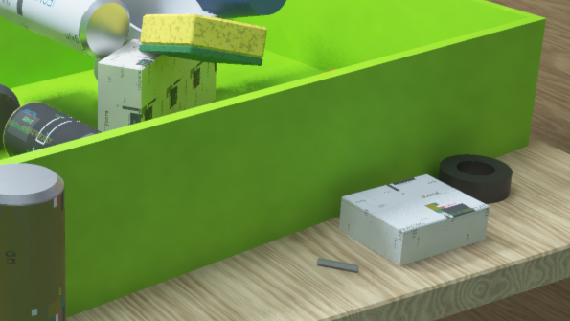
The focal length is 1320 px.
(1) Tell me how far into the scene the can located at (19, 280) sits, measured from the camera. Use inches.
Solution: 29.3 inches
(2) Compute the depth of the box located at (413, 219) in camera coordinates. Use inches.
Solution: 38.5 inches
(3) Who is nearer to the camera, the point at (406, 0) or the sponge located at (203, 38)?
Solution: The sponge located at (203, 38)
